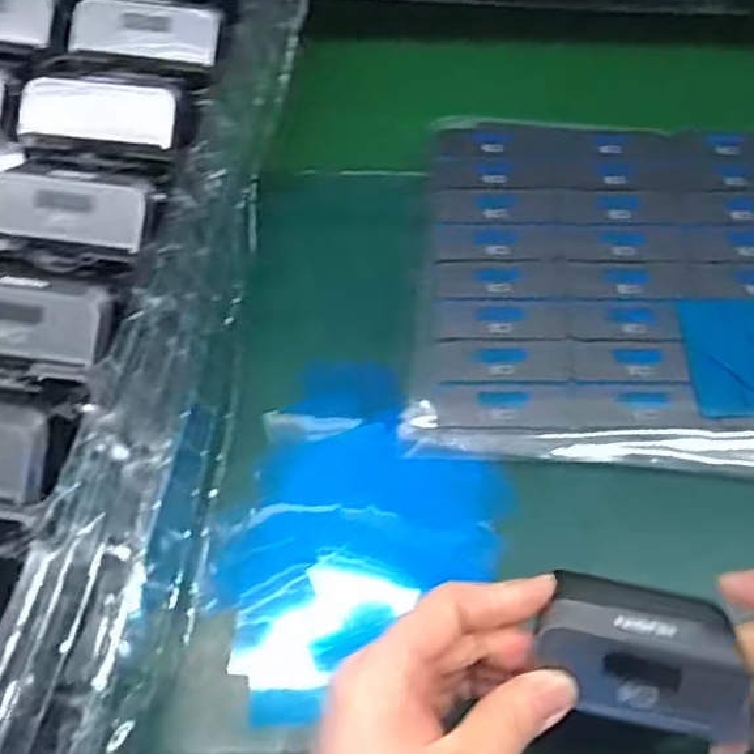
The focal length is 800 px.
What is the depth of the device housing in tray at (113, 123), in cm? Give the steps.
Edges: (19, 105), (187, 124)
Actual size ≈ 8.4 cm
Size in pixels = √((187 − 19)² + (124 − 105)²) = 169 px
Distance from the camera = focal length × actual size ÷ size in pixels = 800 × 8.4 ÷ 169 = 39.8 cm
